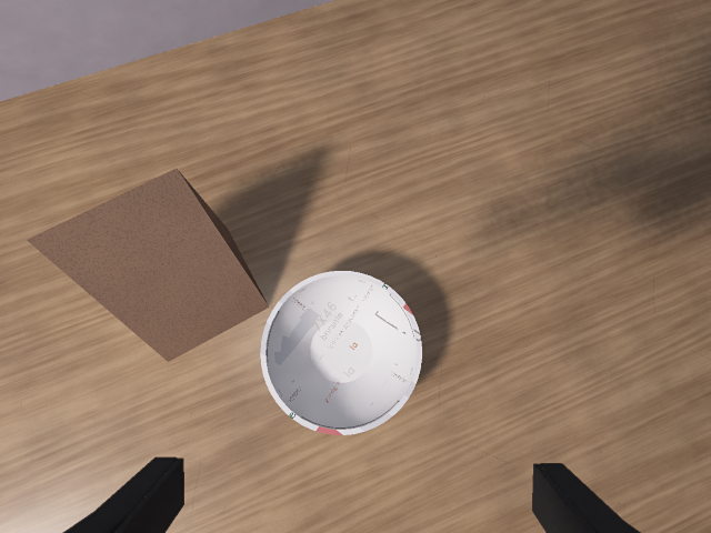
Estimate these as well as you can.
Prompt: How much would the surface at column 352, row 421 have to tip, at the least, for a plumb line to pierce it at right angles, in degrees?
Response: 59 degrees

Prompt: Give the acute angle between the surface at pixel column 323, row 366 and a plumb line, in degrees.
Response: 90 degrees

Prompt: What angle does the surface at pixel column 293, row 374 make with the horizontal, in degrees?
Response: 46 degrees

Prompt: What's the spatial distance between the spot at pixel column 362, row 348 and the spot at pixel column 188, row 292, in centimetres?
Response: 13 cm

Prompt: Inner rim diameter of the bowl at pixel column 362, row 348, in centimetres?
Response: 10 cm

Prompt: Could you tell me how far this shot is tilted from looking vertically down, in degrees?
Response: 12 degrees

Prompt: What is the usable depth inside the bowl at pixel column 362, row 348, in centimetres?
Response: 3 cm

